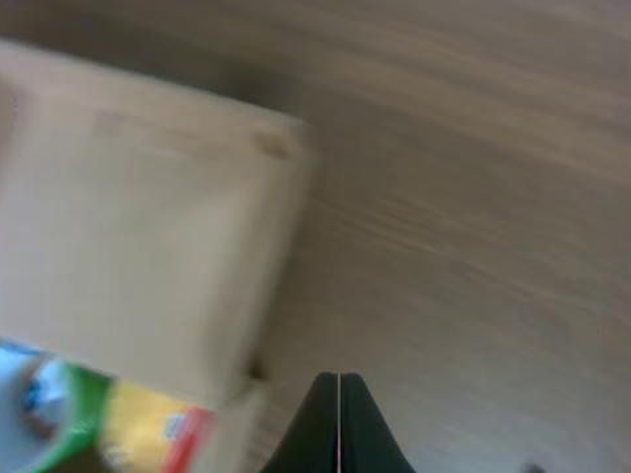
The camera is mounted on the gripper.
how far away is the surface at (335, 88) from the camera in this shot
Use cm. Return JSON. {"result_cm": 32.8}
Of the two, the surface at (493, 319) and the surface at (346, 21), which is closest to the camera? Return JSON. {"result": "surface at (493, 319)"}
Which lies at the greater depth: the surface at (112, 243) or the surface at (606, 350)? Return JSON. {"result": "surface at (606, 350)"}
